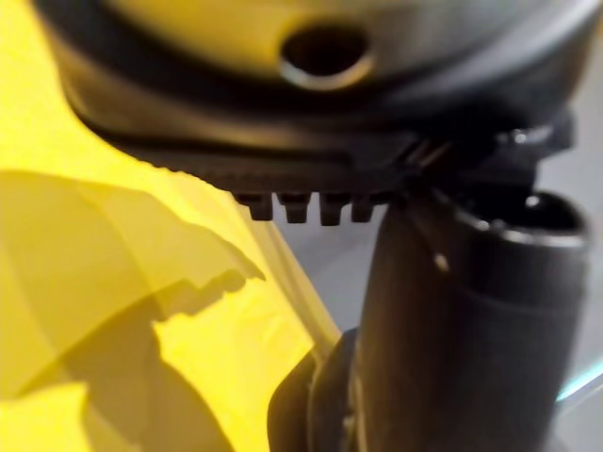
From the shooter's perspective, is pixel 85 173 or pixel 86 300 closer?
pixel 86 300

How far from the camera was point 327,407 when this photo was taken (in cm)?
10.7

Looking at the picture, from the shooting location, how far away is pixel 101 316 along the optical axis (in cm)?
9.1

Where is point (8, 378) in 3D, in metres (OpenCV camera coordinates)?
(-0.070, 0.031, 0.063)

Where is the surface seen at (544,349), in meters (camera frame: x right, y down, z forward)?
(0.038, 0.018, 0.047)

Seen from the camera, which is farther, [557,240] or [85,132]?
[85,132]

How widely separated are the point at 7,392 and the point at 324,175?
0.282ft

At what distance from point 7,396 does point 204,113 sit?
0.251 ft

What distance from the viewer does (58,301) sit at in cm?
8.2

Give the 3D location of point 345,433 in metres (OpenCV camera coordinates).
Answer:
(0.010, 0.064, 0.095)

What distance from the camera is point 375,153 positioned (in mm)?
52

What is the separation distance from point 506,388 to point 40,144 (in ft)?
0.543

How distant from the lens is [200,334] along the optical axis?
12.2 cm

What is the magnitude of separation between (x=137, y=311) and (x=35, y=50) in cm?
14.2

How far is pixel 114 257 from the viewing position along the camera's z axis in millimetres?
109

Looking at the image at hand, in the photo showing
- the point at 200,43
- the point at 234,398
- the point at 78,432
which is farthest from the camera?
the point at 234,398

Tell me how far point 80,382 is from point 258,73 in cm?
8.9

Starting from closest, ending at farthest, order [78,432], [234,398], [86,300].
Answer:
[78,432], [86,300], [234,398]

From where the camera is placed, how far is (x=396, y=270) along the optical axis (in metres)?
0.061

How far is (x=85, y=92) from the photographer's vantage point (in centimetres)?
4.6

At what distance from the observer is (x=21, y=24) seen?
130mm

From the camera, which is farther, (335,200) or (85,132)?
(85,132)

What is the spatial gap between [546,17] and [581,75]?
0.050 feet
